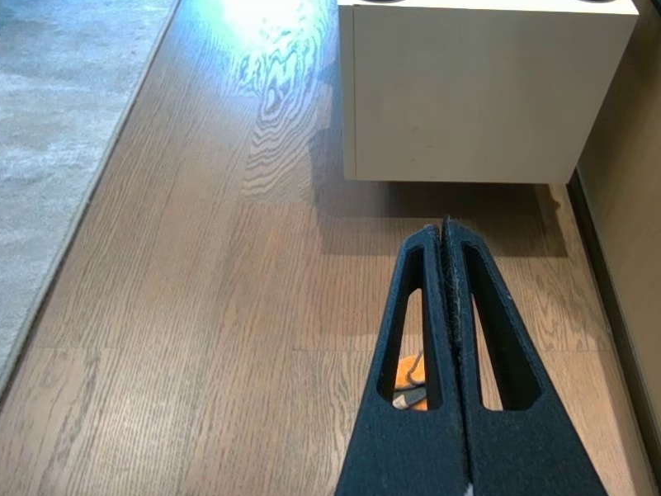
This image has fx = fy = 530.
Q1. Quick one: depth of point x=562, y=139 (cm)?
A1. 79.0 cm.

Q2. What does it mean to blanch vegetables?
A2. Boil them briefly, then cool them in ice water

Q3. Report the depth value at point x=46, y=285. (in cm)
A3. 91.2 cm.

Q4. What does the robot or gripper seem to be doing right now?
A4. Moving over the floor with closed, empty-looking fingers

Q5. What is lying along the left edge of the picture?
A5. It looks like a mottled grey rug with a thin border.

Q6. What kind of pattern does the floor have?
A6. The floor has a wood grain pattern with wavy lines.

